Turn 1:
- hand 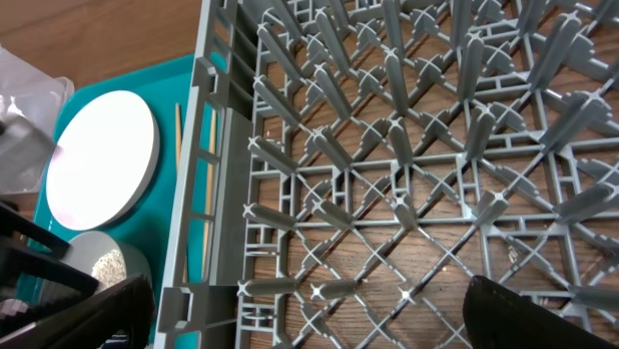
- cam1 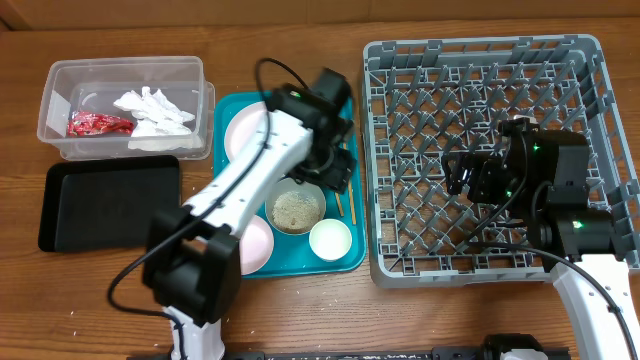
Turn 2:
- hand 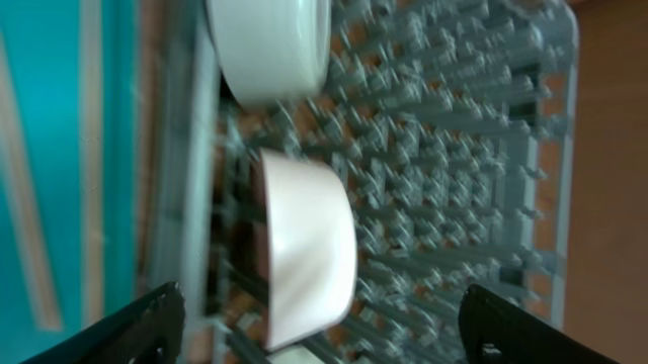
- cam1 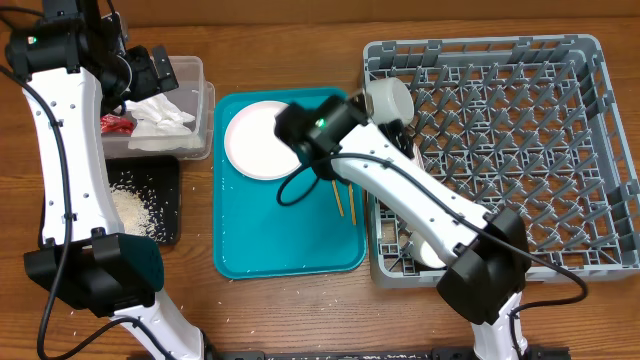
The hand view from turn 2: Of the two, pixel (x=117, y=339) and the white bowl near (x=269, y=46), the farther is the white bowl near (x=269, y=46).
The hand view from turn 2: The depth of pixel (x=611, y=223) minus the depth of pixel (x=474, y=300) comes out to 18.9 in.
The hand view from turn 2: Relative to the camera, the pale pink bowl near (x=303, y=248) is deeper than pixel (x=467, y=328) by 2.8 in.
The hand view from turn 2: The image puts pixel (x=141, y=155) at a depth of 8.9 in.
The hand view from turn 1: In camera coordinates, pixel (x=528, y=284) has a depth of 9.1 in.
